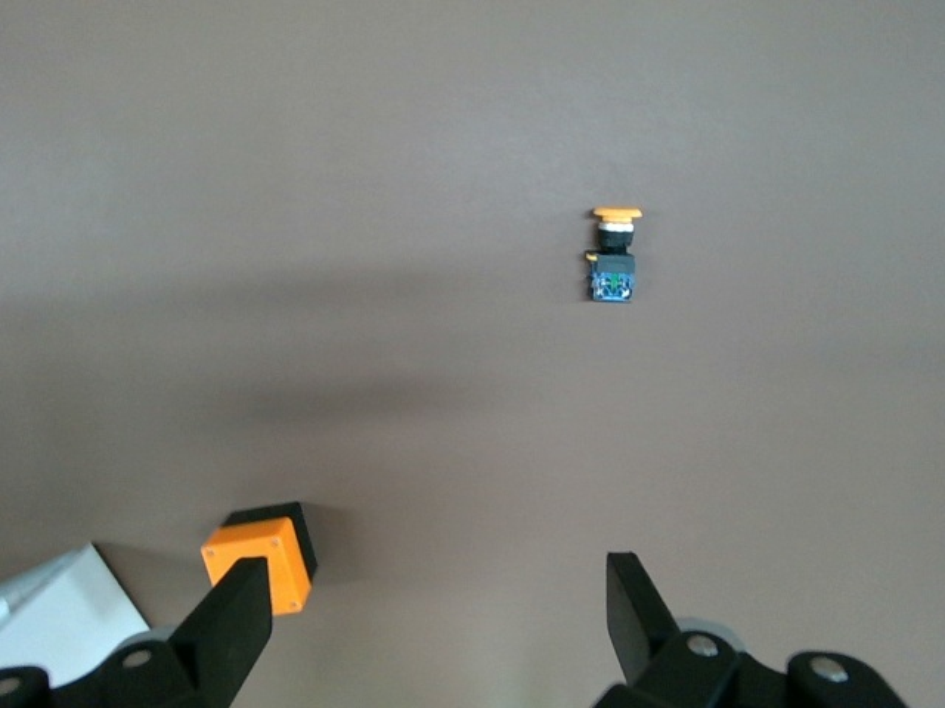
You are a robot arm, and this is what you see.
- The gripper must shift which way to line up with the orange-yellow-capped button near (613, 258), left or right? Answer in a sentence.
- Relative to the gripper, the orange-yellow-capped button near (613, 258) is on the right.
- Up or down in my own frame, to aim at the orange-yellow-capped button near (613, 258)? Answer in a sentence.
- In this camera frame, the fingers aim at the orange-yellow-capped button near (613, 258) once they move up.
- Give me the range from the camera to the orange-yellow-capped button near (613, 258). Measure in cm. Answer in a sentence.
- The z-distance from the camera to the orange-yellow-capped button near (613, 258) is 46.9 cm.
